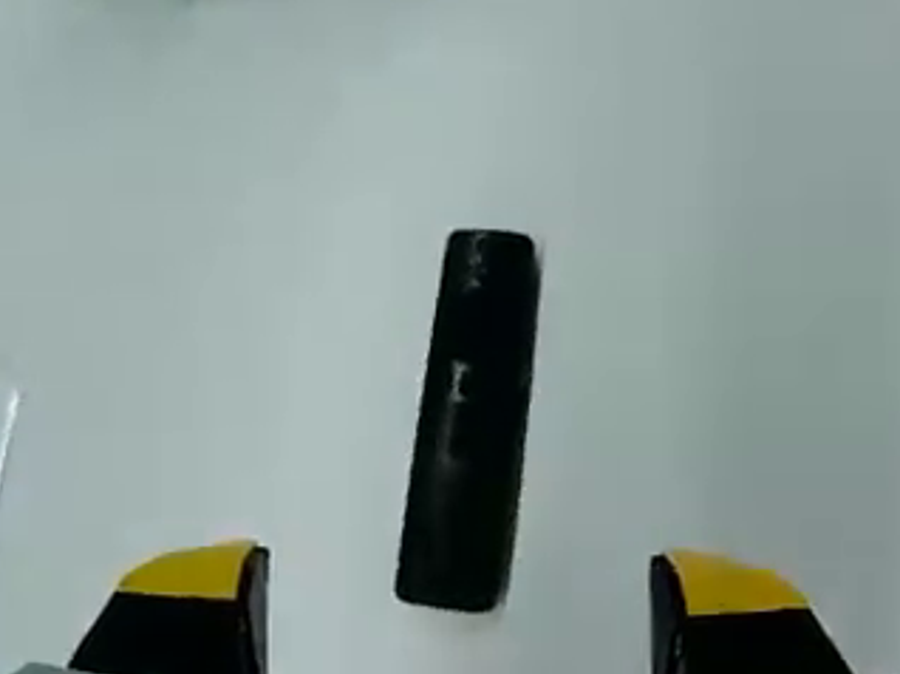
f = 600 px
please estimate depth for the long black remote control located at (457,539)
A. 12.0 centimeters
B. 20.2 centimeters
B. 20.2 centimeters
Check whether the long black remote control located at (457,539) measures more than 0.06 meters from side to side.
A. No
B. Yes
A. No
